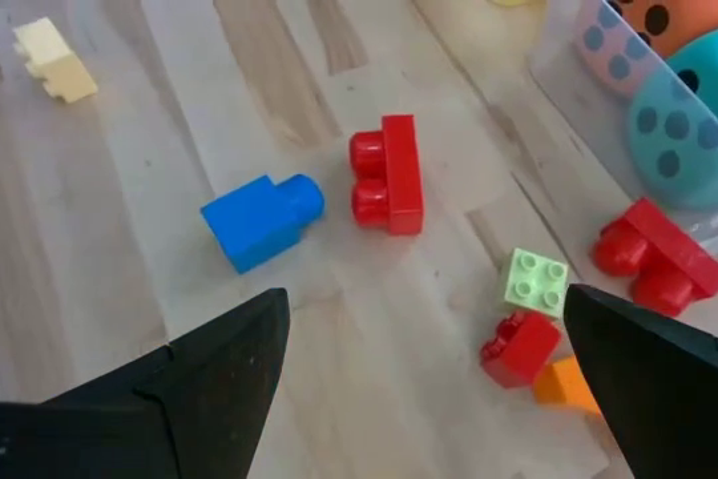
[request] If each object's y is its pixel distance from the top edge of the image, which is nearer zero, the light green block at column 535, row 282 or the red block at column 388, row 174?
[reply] the red block
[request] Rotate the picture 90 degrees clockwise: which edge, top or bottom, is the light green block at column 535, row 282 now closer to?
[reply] bottom
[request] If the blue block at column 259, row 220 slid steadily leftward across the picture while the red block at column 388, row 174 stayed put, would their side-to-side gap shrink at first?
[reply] no
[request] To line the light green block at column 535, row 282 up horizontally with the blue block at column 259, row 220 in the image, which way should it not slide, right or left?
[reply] right
